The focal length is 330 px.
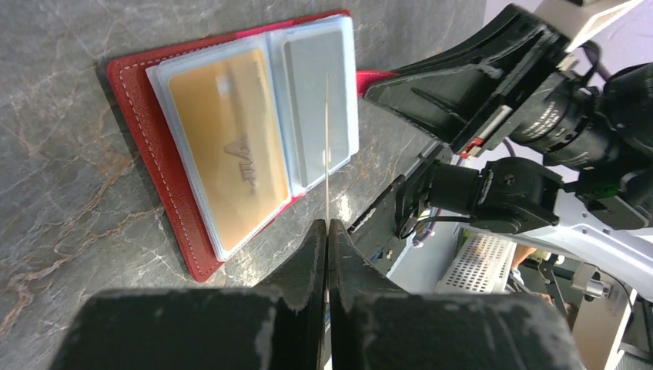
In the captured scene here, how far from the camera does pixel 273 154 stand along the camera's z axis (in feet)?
0.59

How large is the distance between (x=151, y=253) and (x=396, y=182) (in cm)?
28.1

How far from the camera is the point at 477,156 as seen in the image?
10.06 inches

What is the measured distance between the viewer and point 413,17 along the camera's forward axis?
31.5 cm

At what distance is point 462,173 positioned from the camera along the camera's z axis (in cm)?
42.5

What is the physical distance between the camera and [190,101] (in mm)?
130

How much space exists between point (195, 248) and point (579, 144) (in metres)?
0.28

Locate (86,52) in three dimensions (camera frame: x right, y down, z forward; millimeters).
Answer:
(-79, -43, 106)

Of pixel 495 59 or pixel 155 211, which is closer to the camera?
pixel 155 211

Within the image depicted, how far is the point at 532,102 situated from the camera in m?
0.22

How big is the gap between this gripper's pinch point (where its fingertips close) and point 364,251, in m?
0.20

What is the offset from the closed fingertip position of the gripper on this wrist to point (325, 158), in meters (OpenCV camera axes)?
(-0.002, -0.037, 0.074)

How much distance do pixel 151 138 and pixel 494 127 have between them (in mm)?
221

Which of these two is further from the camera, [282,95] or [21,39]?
[282,95]

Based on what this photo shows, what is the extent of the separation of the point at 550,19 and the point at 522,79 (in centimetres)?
4.1

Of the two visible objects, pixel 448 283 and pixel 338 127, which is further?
pixel 448 283

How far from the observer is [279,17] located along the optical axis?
0.17m

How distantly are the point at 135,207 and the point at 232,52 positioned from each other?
7.6cm

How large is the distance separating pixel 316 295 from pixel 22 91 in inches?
4.05

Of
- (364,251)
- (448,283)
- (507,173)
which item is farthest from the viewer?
(448,283)

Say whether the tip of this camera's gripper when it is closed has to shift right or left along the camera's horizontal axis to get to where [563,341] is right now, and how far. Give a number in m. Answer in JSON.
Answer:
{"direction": "right", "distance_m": 0.024}

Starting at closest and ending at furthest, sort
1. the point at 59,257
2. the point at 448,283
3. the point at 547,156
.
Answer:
the point at 59,257 → the point at 547,156 → the point at 448,283

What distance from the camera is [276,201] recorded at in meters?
0.19

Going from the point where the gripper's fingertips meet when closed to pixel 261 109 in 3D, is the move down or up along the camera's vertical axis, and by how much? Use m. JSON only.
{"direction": "up", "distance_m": 0.057}

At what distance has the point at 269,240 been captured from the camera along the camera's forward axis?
209mm

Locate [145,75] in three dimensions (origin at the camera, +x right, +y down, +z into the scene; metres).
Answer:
(-0.066, -0.039, 0.117)

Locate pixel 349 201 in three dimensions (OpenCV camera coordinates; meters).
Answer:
(0.016, 0.013, 0.290)
